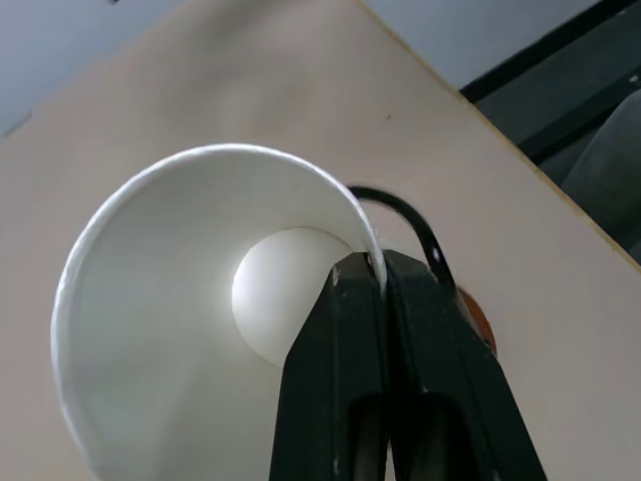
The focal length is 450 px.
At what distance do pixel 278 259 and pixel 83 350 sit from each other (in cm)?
6.9

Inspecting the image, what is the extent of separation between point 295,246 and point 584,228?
0.198m

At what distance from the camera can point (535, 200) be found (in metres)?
0.276

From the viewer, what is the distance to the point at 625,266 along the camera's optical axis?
24.2cm

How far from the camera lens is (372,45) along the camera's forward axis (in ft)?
1.216

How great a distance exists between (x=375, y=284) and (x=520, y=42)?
1.094 meters

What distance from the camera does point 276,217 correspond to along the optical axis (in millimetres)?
136

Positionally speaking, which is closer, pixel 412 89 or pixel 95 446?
pixel 95 446

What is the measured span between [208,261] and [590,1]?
1.172m

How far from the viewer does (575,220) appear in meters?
0.262

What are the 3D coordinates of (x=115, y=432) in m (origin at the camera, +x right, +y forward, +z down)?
(-0.039, 0.086, 0.037)

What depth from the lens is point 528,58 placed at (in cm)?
101.5

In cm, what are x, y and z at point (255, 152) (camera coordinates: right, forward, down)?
(-1.2, 8.3, -1.6)

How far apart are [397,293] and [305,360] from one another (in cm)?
1.9

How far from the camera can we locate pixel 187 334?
12.5 centimetres

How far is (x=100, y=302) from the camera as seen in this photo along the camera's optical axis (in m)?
0.092

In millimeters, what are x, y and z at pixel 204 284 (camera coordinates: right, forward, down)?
(-35, 135, 13)

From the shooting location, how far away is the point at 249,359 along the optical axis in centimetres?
14.1

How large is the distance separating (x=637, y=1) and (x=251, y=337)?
4.154 feet
